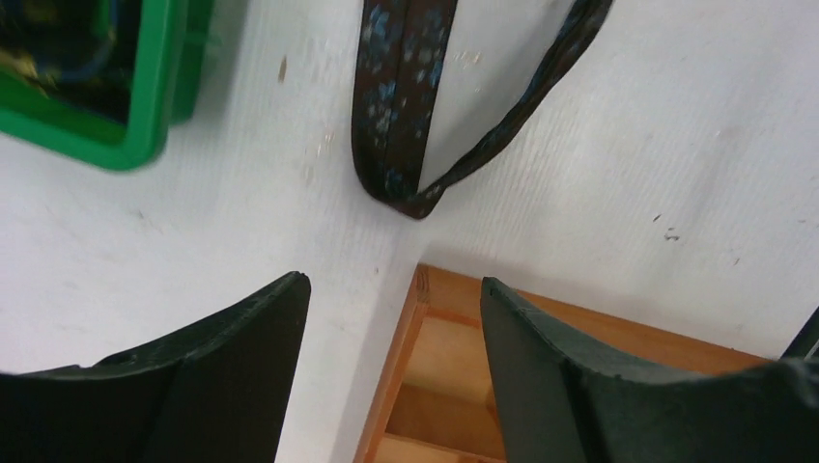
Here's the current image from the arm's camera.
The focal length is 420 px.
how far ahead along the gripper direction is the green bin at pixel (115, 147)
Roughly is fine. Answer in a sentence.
The axial distance from the jaws to the green bin at pixel (115, 147) is 6cm.
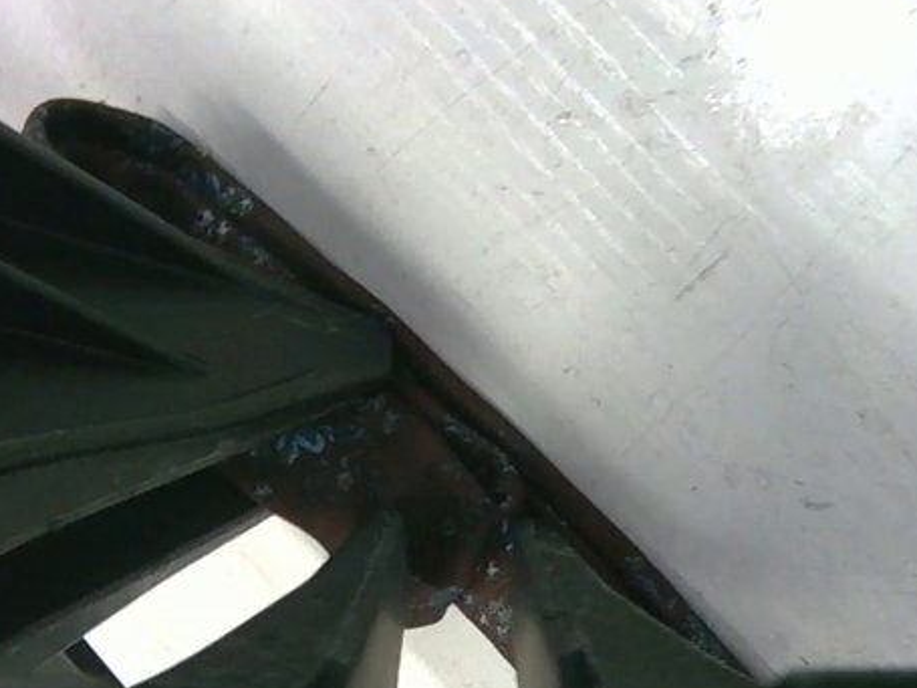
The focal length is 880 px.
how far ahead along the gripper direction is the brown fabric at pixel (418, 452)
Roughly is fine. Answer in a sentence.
The axial distance from the jaws to the brown fabric at pixel (418, 452) is 1cm.
